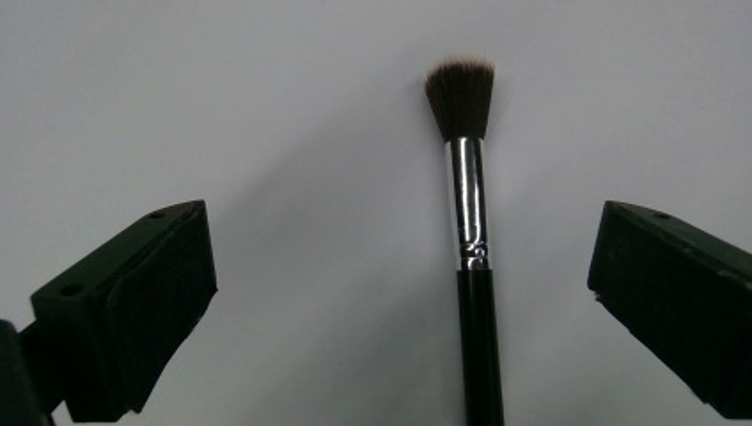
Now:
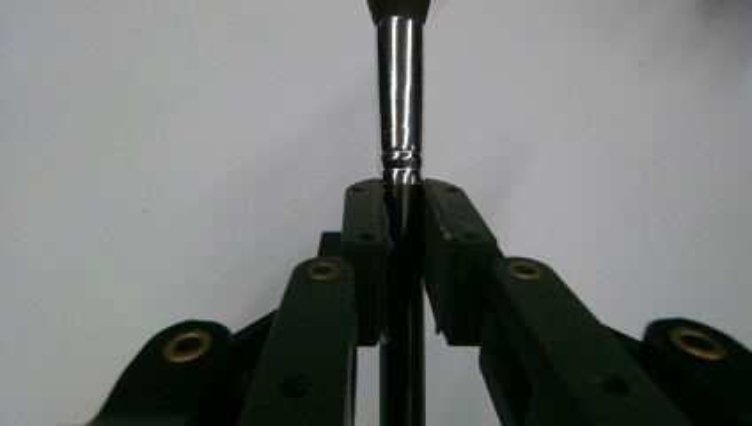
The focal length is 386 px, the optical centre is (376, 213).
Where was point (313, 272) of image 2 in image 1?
on the gripper
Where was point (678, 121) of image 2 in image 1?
out of view
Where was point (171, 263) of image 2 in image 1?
[353, 57]
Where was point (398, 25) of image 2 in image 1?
moved
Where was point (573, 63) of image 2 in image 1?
out of view
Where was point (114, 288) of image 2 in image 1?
[299, 78]
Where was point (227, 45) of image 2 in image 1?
out of view
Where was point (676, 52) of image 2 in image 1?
out of view
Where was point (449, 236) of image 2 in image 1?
on the gripper
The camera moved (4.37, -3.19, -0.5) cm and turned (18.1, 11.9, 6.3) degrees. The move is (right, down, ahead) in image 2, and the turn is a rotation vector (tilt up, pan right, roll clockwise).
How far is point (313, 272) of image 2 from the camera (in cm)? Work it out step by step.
Same point in image 1: it moves with the camera, so can't triangulate
Estimated depth ≈ 6.9 cm
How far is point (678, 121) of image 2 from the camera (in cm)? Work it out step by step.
Same point in image 1: out of view, so can't triangulate
Estimated depth ≈ 23.0 cm
